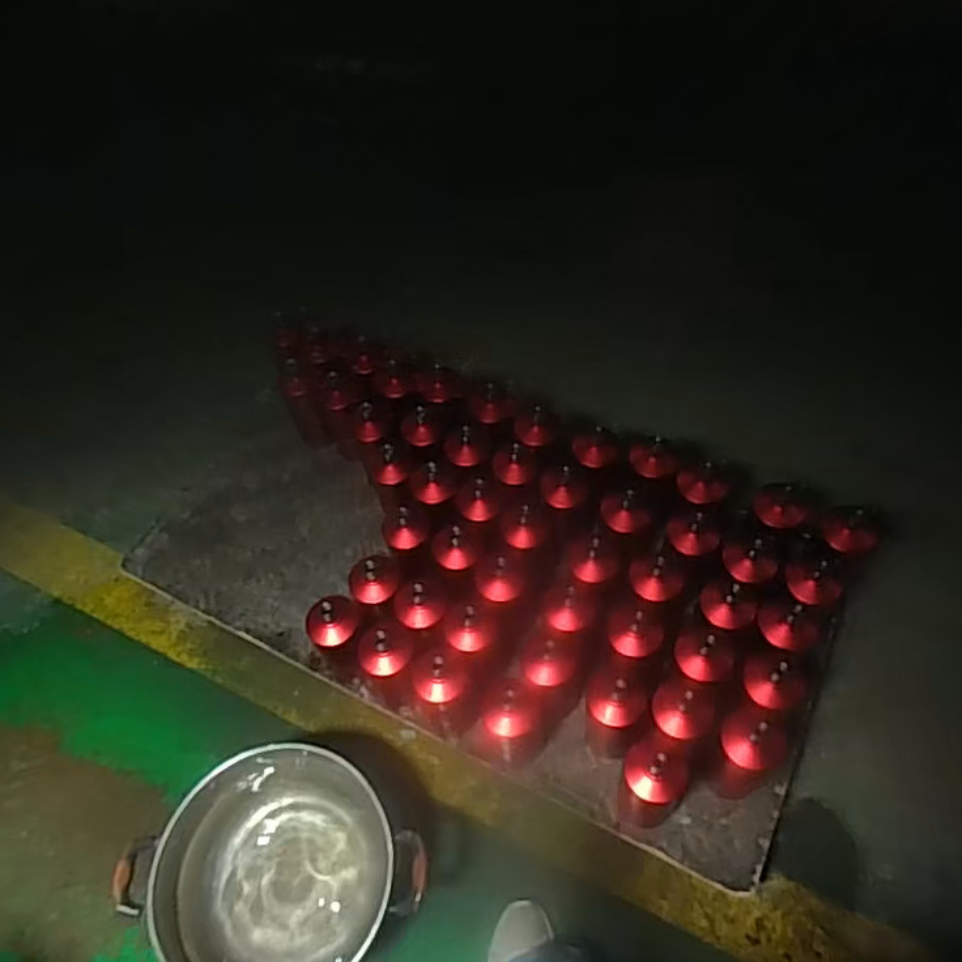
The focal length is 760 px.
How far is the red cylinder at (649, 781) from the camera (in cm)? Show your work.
Opposite edges: (653, 734), (653, 827)
Actual size ≈ 12.9 cm
Apparent size = 827 - 734 = 93 px
Distance = focal length · actual size / apparent size = 760 · 12.9 / 93 = 105.4 cm
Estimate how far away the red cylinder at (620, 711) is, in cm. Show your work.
Opposite edges: (617, 675), (617, 757)
Actual size ≈ 12.2 cm
Apparent size = 757 - 675 = 82 px
Distance = focal length · actual size / apparent size = 760 · 12.2 / 82 = 113.1 cm
